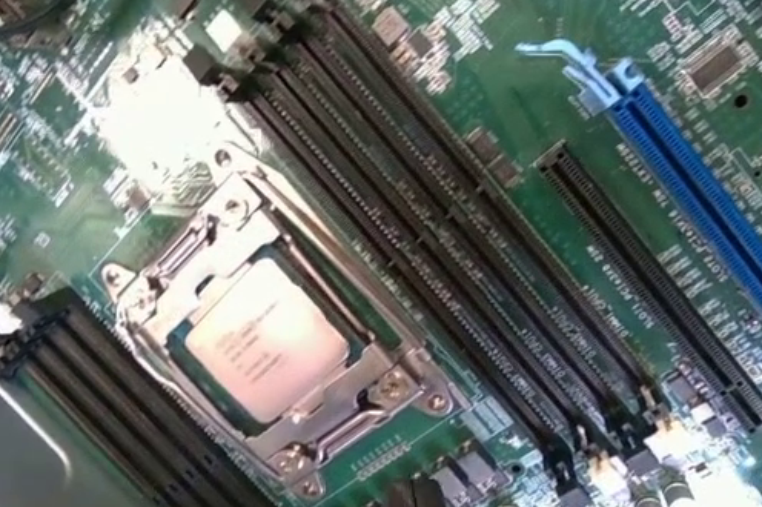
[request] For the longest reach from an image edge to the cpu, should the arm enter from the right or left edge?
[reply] right
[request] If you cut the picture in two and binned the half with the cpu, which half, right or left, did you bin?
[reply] left
